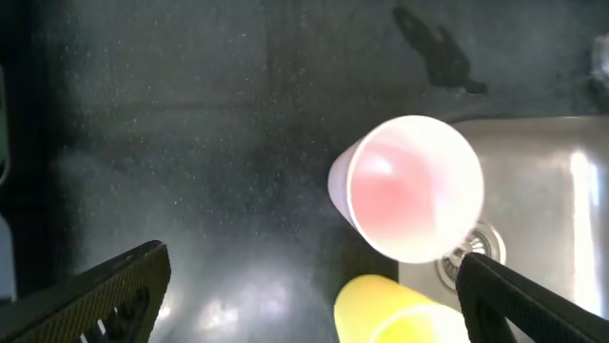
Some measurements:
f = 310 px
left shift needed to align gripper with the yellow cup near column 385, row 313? no
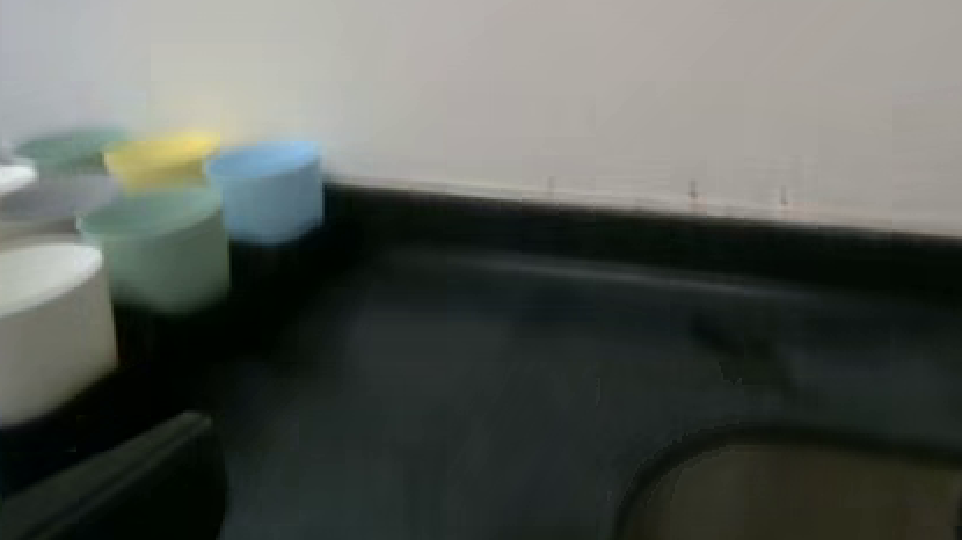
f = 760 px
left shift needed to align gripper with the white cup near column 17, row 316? yes
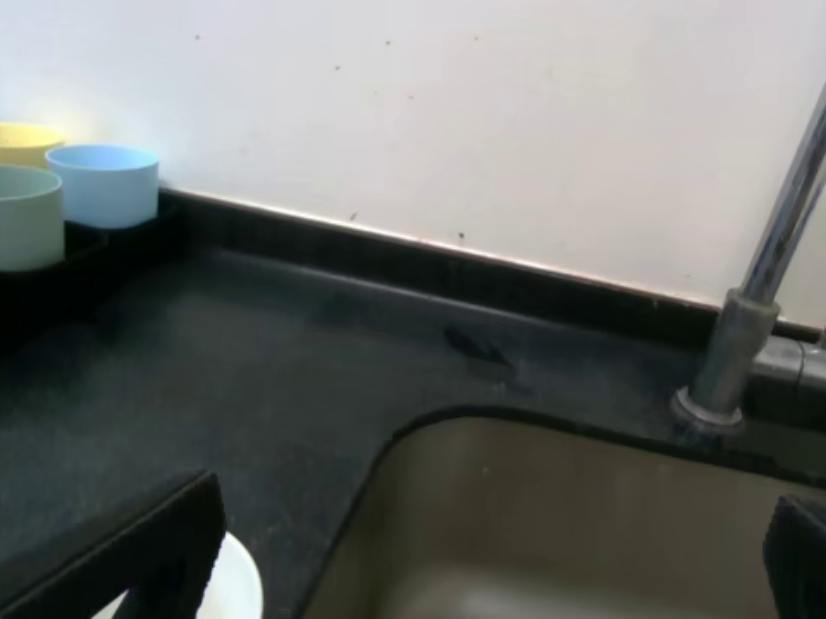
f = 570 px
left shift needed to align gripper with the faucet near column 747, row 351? no
